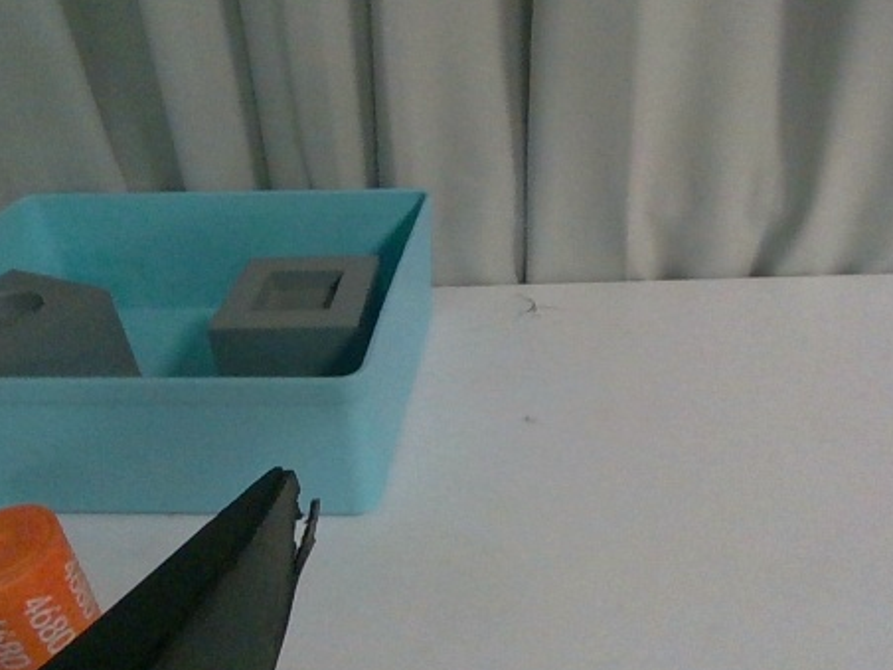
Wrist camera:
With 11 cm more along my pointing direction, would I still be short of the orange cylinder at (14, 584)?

yes

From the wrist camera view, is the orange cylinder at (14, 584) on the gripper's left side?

yes

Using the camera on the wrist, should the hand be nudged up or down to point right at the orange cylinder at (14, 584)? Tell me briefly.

Down.

